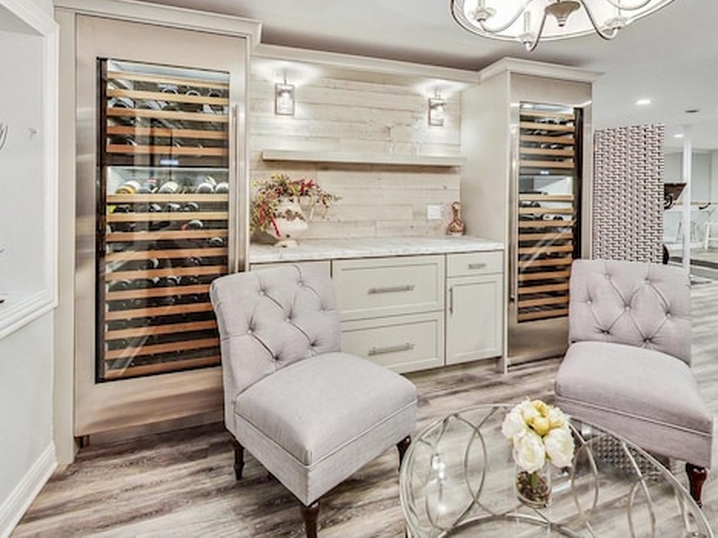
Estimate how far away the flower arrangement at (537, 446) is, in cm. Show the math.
Endpoints: (521, 401), (547, 506)
Actual span ≈ 31.4 cm
Span in pixels = √((547 − 521)² + (506 − 401)²) = 108 px
Focal length ≈ 430 px
Depth = focal length × actual span / span in pixels = 430 × 31.4 / 108 = 125.0 cm
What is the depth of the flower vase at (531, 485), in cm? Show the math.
Endpoints: (546, 462), (545, 507)
Actual span ≈ 13.6 cm
Span in pixels = √((546 − 545)² + (507 − 462)²) = 45 px
Depth = focal length × actual span / span in pixels = 430 × 13.6 / 45 = 130.0 cm
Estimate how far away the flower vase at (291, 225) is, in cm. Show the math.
Endpoints: (288, 197), (288, 246)
Actual span ≈ 31.8 cm
Span in pixels = 246 − 197 = 49 px
Depth = focal length × actual span / span in pixels = 430 × 31.8 / 49 = 279.1 cm
